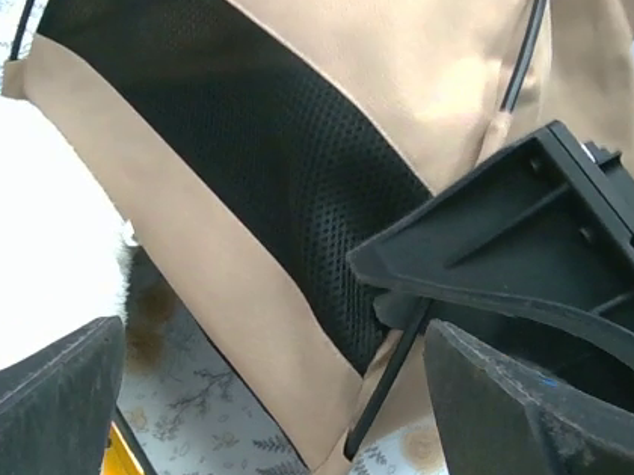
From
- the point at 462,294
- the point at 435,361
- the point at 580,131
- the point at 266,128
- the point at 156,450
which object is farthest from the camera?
the point at 580,131

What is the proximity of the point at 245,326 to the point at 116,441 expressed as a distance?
126 millimetres

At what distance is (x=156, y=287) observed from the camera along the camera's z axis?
45.7 cm

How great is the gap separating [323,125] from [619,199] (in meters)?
0.150

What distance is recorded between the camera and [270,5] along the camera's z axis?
0.327 m

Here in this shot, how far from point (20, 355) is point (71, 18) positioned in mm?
276

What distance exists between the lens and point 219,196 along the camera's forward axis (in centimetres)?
34.6

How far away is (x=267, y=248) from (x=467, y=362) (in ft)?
0.697

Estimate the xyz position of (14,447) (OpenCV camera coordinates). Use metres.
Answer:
(-0.046, 0.032, 0.086)

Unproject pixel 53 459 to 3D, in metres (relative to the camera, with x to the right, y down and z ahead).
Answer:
(-0.047, 0.040, 0.101)

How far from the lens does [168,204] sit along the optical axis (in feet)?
1.187

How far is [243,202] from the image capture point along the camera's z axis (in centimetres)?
33.4

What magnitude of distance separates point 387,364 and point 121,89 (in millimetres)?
262

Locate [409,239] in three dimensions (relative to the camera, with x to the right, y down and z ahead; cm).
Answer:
(3.3, 0.1, 21.8)

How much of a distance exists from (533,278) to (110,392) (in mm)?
140

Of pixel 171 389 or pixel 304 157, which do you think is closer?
pixel 304 157

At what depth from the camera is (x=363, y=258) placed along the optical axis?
222 millimetres

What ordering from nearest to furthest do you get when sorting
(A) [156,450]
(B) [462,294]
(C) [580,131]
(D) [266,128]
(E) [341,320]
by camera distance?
(B) [462,294] → (E) [341,320] → (D) [266,128] → (A) [156,450] → (C) [580,131]

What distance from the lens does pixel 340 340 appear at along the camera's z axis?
291mm

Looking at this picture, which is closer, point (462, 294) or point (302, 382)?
point (462, 294)

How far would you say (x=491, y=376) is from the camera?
10.7cm

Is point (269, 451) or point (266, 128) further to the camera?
point (269, 451)

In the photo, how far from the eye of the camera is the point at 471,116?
291 mm
